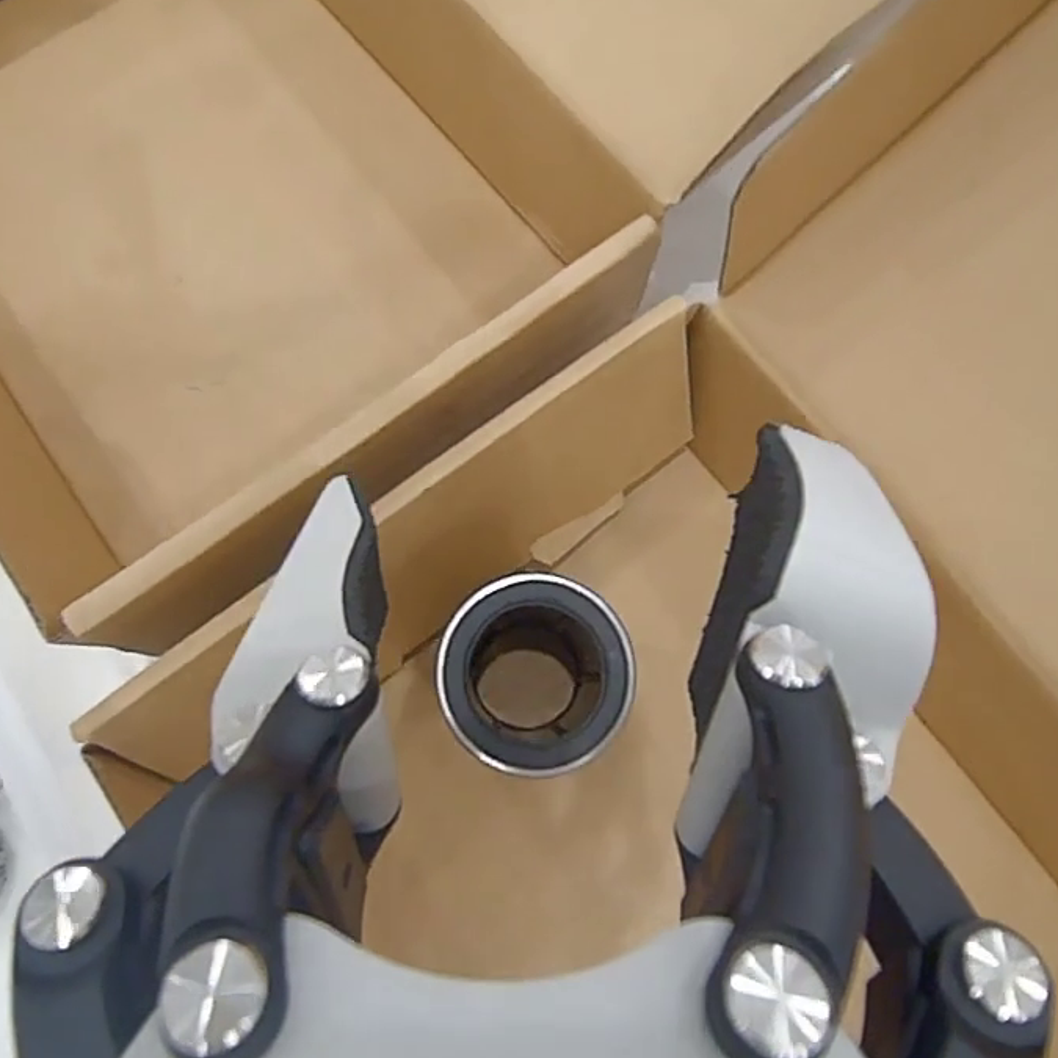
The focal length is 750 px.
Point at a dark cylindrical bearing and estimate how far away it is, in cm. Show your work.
Location: (550, 616)
Endpoints: (536, 572), (536, 775)
Apparent size = 775 - 572 = 203 px
Actual size ≈ 5.0 cm
Depth = focal length * actual size / apparent size = 750 * 5.0 / 203 = 18.5 cm
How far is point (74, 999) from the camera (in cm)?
6.3
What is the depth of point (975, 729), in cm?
22.4
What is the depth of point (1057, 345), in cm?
18.3
